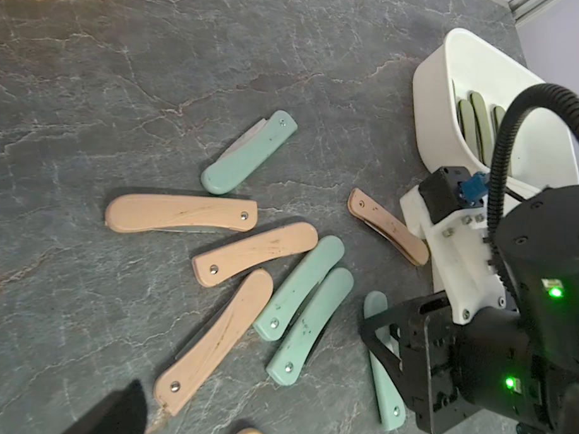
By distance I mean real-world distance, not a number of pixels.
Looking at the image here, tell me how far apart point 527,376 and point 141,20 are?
0.330 m

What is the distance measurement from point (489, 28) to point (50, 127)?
60.7cm

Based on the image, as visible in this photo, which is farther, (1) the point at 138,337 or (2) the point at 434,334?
(1) the point at 138,337

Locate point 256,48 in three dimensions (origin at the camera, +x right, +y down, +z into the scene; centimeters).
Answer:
(-2.8, -14.0, 37.0)

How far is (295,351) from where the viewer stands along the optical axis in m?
0.314

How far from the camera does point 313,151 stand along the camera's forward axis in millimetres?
377

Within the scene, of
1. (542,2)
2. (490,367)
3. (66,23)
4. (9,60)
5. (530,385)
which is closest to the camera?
(530,385)

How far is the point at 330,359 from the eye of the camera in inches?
13.32

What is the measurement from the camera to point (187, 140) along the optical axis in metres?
0.319

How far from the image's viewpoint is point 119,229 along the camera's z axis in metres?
0.275

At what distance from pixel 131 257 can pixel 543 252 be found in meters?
0.234

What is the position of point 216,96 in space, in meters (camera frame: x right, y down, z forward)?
(-0.056, -0.090, 0.339)

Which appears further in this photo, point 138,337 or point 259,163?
point 259,163

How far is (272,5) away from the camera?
1.283 ft

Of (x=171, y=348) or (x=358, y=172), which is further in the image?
(x=358, y=172)

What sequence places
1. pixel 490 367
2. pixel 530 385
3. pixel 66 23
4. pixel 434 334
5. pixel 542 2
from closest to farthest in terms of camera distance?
1. pixel 530 385
2. pixel 490 367
3. pixel 434 334
4. pixel 66 23
5. pixel 542 2

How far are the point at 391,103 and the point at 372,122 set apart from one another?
43mm

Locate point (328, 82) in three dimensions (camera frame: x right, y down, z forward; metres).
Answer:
(0.039, -0.124, 0.405)

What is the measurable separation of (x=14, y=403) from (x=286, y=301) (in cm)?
16.1

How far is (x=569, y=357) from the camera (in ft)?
0.533

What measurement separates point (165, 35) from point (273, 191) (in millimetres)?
139

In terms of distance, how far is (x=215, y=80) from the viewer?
0.343 metres

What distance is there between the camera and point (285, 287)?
1.063ft
